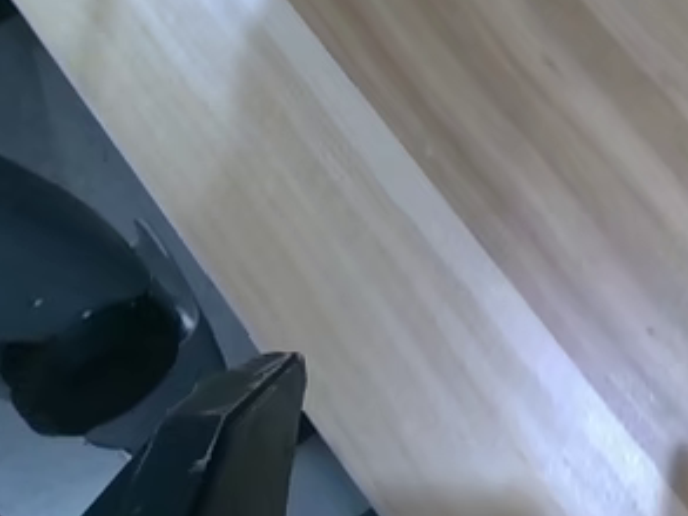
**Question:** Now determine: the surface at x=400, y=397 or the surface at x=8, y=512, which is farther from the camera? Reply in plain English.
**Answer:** Of the pair the surface at x=400, y=397 and the surface at x=8, y=512, the one farther out is the surface at x=8, y=512.

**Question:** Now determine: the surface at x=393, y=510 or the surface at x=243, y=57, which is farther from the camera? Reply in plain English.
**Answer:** Of the pair the surface at x=393, y=510 and the surface at x=243, y=57, the one farther out is the surface at x=243, y=57.

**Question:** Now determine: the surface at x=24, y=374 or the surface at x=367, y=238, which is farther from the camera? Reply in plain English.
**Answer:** Of the pair the surface at x=24, y=374 and the surface at x=367, y=238, the one farther out is the surface at x=24, y=374.

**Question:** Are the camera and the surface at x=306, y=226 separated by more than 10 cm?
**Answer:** Yes

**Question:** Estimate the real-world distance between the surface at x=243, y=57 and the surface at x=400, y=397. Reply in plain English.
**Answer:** As the crow flies, the surface at x=243, y=57 to the surface at x=400, y=397 is 9.2 cm.

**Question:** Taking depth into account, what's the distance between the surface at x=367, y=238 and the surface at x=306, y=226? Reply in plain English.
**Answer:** The surface at x=306, y=226 lies at a distance from the surface at x=367, y=238 of about 1.4 cm.

